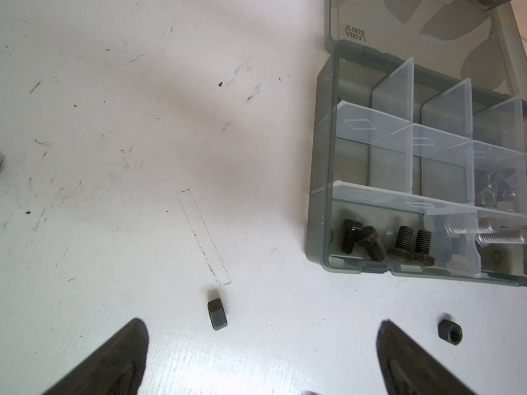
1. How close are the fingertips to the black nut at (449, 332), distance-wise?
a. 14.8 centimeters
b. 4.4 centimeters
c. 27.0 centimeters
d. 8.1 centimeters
c
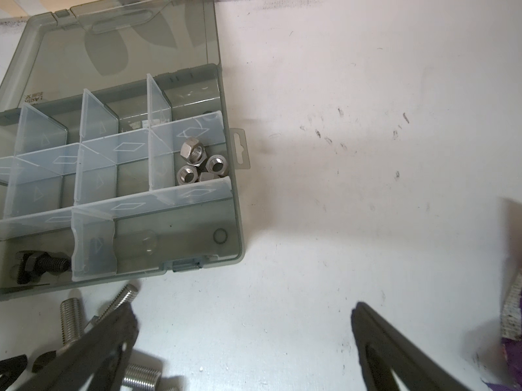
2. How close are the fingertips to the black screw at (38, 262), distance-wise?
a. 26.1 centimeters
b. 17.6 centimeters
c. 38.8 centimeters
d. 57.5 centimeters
a
